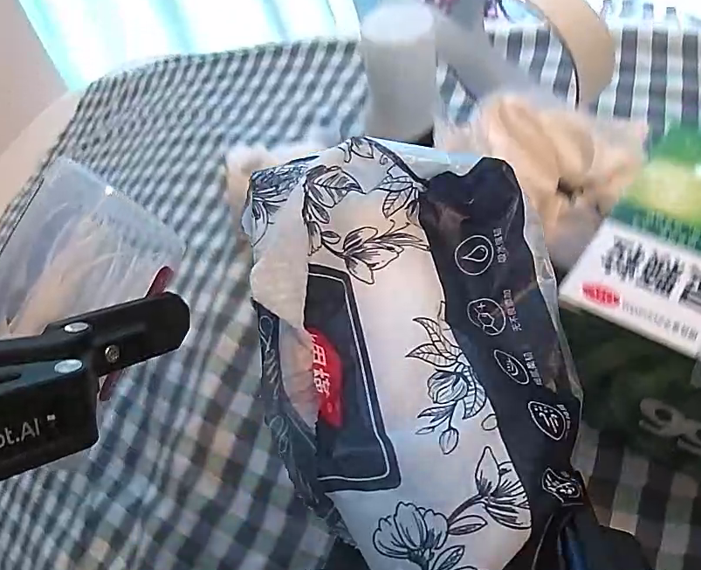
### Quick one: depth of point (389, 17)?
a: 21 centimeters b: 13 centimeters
a

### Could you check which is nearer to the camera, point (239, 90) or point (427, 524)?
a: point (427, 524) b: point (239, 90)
a

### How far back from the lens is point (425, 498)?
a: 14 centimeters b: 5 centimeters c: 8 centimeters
c

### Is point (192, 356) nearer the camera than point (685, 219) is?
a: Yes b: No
b

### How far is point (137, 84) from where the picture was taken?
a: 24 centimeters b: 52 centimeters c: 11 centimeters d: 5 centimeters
b

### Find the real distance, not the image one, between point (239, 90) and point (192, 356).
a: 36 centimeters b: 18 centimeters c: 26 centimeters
c

